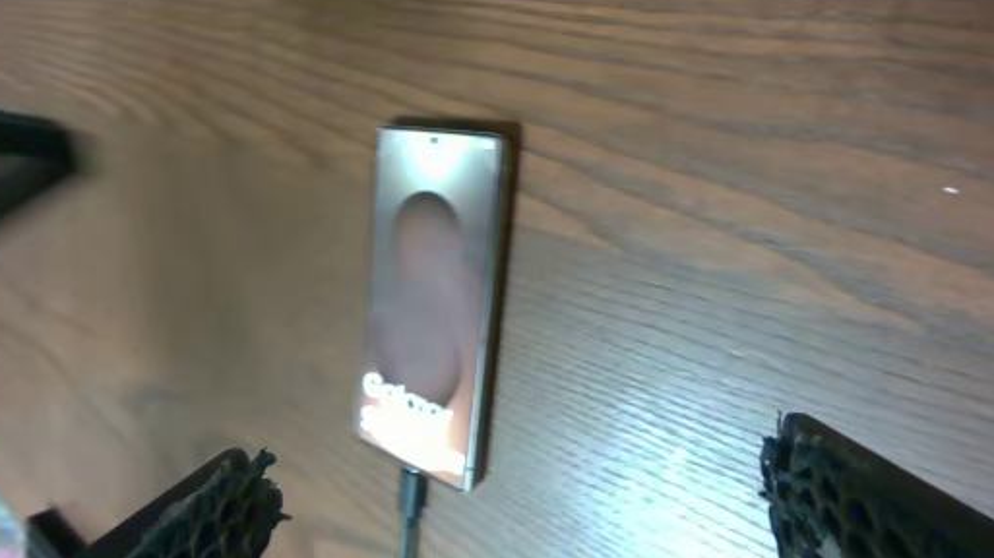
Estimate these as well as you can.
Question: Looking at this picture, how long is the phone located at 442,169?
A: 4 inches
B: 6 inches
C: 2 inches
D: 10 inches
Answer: B

